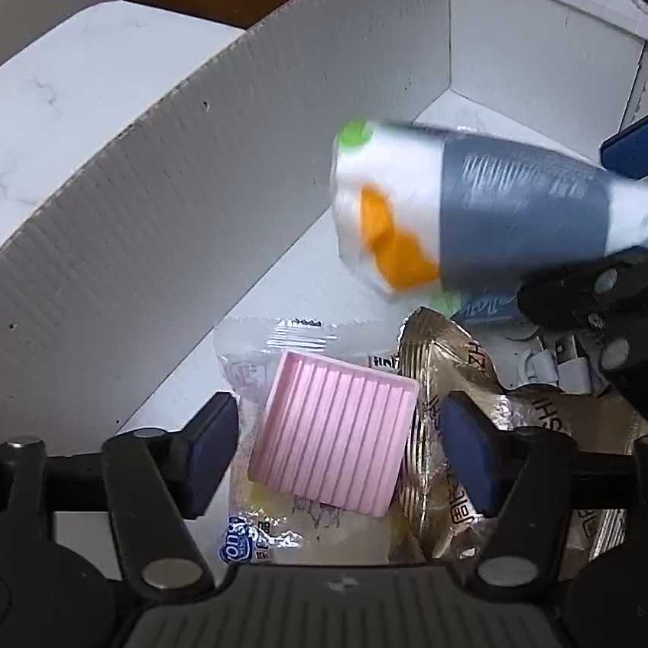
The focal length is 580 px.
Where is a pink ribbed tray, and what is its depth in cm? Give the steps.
Position in the image: (336, 426)
Endpoints: (265, 414), (403, 450)
Span in the image = sqrt((403 - 265)^2 + (450 - 414)^2) = 143 px
Actual span: about 4.2 cm
Distance = focal length * actual span / span in the image = 580 * 4.2 / 143 = 17.0 cm
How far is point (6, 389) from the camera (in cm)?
16.0
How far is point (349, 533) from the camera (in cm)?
15.7
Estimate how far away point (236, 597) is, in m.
0.06
